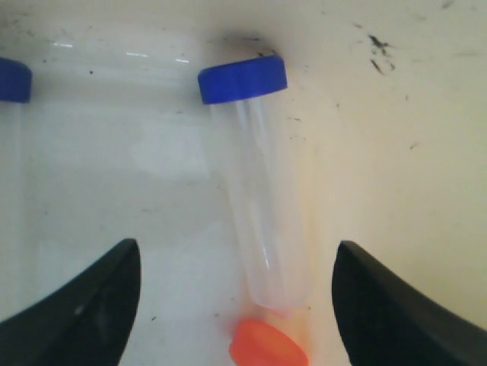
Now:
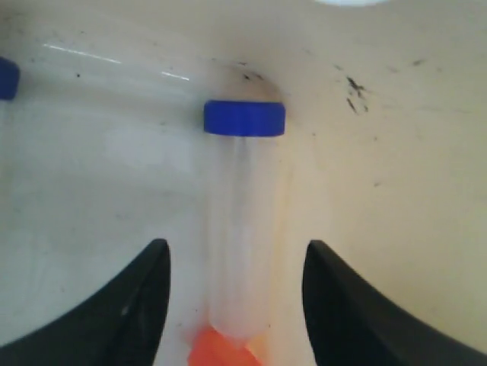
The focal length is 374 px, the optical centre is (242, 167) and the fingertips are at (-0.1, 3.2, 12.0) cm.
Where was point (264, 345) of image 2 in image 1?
[306, 327]
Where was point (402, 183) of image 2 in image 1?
[441, 141]
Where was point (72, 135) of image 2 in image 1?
[90, 133]
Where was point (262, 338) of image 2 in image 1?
[304, 320]
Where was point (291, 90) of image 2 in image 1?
[308, 60]
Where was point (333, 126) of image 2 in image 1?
[358, 93]
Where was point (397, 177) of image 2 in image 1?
[435, 136]
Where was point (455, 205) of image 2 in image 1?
out of view
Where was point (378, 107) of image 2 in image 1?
[406, 63]
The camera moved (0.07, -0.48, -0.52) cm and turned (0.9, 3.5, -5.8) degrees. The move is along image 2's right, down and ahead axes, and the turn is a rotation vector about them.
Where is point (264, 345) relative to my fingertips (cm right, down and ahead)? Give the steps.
Same point in image 1: (306, 327)
Lens distortion: small
With the camera's turn undone = (306, 327) rotated by (-0.9, -3.5, 5.8) degrees = (266, 337)
Disparity in y = 337 - 345 = -8 px, too small to triangulate
Depth ≈ 17.9 cm
Right of the camera = (x - centre x) × depth / focal length = (264 - 242) × 17.9 / 374 = 1.1 cm
Down from the camera = (y - centre y) × depth / focal length = (345 - 167) × 17.9 / 374 = 8.5 cm
From the fingertips = (right, down, depth) - fingertips = (1.1, 8.5, 17.9) - (-0.1, 3.2, 12.0) = (1.2, 5.3, 5.9) cm
Would the fingertips close on that exact spot? no
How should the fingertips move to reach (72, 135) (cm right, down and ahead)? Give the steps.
Same point in image 1: (90, 133)
Lens distortion: small
With the camera's turn undone = (90, 133) rotated by (-0.9, -3.5, 5.8) degrees = (67, 121)
Disparity in y = 121 - 135 = -14 px
Pixels from centre = 121 - 167 = -46 px
Depth = (focal length × move down - pixels from centre × move ahead) / disparity = (374 × (-0.48) - (-46) × (-0.52)) / (-14) = (-179.52 - 23.92) / (-14) = -203.44 / (-14) = 14.5 cm
Right of the camera = (x - centre x) × depth / focal length = (72 - 242) × 14.5 / 374 = -6.6 cm
Down from the camera = (y - centre y) × depth / focal length = (135 - 167) × 14.5 / 374 = -1.2 cm
From the fingertips = (right, down, depth) - fingertips = (-6.6, -1.2, 14.5) - (-0.1, 3.2, 12.0) = (-6.5, -4.4, 2.5) cm
Would the fingertips close on that exact spot? no
